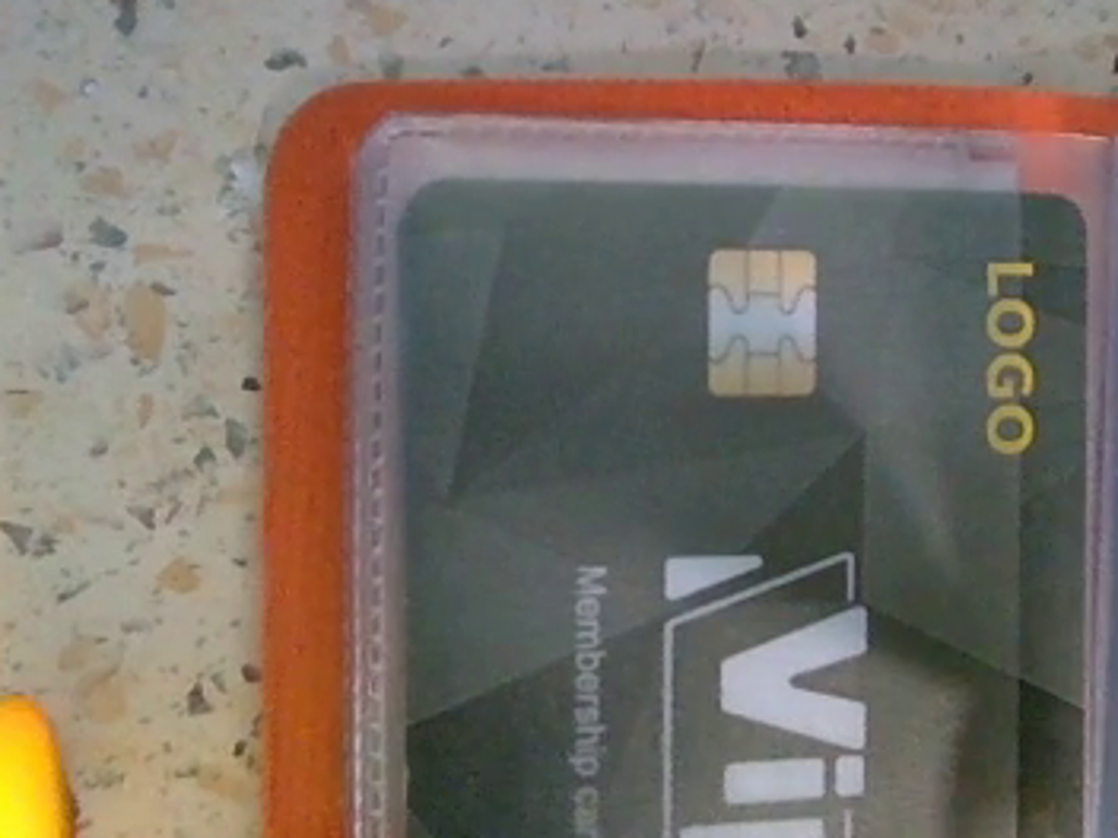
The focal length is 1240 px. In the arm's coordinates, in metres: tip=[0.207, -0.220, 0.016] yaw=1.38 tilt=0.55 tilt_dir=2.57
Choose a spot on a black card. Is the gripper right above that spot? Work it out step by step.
Black card: pixel (757, 601)
Spot straight below the gripper: (580, 759)
Offset right in the picture ≈ 0.013 m
Offset up in the picture ≈ 0.011 m
Picture right, in the arm's axes = (cos(yaw), sin(yaw)) = (cos(1.38), sin(1.38)) = (0.190, 0.982)
Picture up, in the arm's axes = (-sin(yaw), cos(yaw)) = (-0.982, 0.190)
Move = offset right * picture right + offset up * picture up = 0.013 * (0.190, 0.982) + 0.011 * (-0.982, 0.190) = (-0.008, 0.015) m
Target = tip + move = (0.207, -0.220) + (-0.008, 0.015) = (0.199, -0.205) m
Distance to move = sqrt((-0.008)^2 + 0.015^2) = 0.017 m
Lined up (within 0.02 m)? 0.017 < 0.02, so yes
